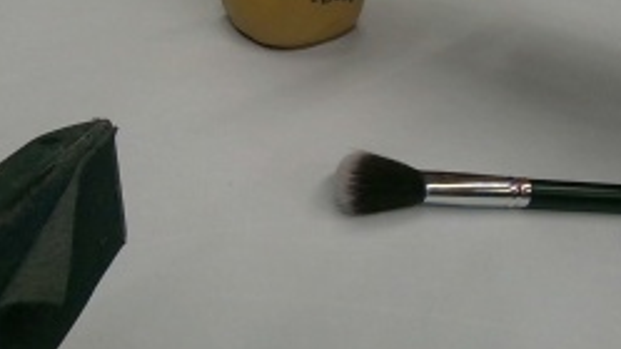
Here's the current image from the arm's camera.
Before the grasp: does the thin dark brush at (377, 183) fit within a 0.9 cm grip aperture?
No.
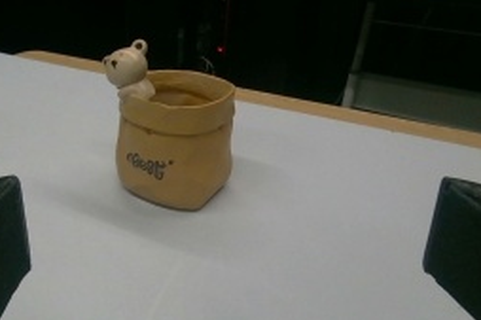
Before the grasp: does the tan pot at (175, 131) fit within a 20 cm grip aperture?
Yes.
